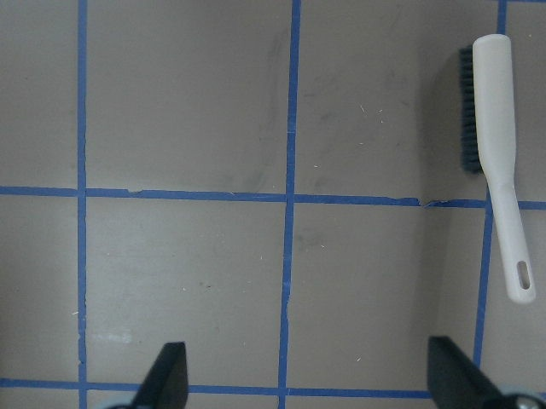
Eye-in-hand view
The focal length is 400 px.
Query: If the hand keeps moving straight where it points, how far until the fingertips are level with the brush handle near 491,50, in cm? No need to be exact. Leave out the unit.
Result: 27
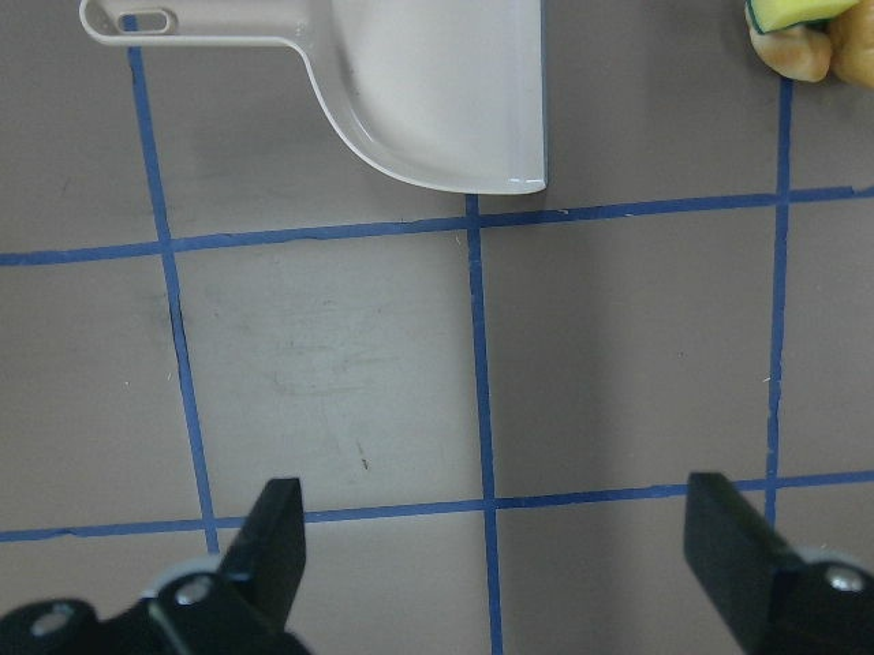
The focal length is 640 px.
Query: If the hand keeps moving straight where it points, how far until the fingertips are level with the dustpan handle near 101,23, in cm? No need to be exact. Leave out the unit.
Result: 26
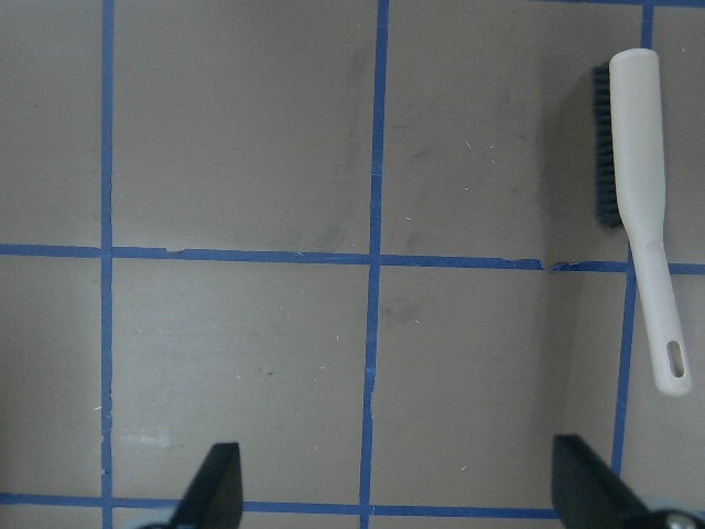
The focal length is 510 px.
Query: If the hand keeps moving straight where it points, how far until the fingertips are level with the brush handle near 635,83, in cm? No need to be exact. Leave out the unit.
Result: 27
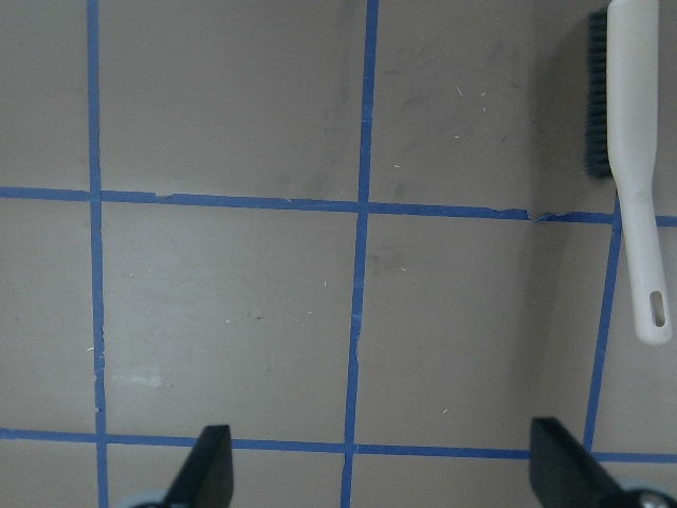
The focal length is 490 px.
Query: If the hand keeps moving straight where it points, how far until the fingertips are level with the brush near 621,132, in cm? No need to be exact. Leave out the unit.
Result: 25
